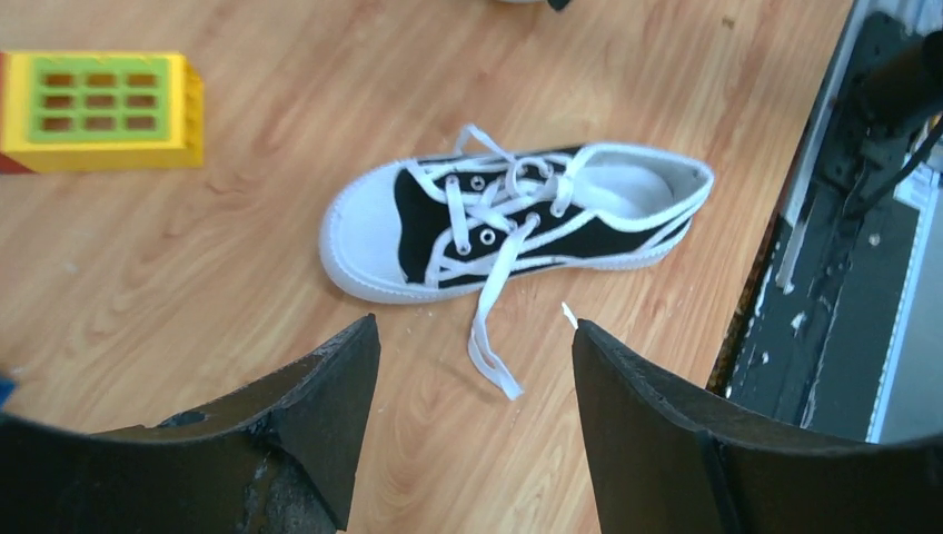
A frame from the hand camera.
1. Is a rightward move in the image the correct choice for getting from the shoe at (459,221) to the coloured toy block at (99,108)?
no
2. If I tell you to grab whichever is farther right in the image, which do you take, the shoe or the coloured toy block at (99,108)?
the shoe
3. If this picture were rotated 90 degrees clockwise, which of the shoe or the coloured toy block at (99,108) would be further left?
the shoe
